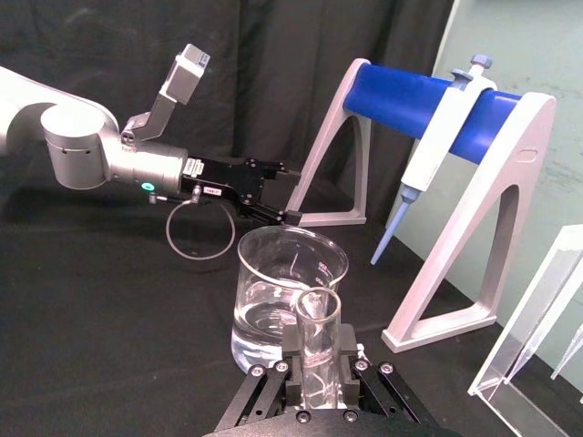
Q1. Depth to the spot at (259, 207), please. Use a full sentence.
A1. The z-distance from the camera to the spot at (259, 207) is 0.425 metres.

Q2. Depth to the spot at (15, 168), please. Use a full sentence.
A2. The z-distance from the camera to the spot at (15, 168) is 0.620 metres.

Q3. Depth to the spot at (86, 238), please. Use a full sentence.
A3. The z-distance from the camera to the spot at (86, 238) is 0.476 metres.

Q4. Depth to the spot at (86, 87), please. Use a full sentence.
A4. The z-distance from the camera to the spot at (86, 87) is 0.730 metres.

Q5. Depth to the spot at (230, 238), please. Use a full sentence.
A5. The z-distance from the camera to the spot at (230, 238) is 0.536 metres.

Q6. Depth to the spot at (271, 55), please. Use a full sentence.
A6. The z-distance from the camera to the spot at (271, 55) is 0.813 metres.

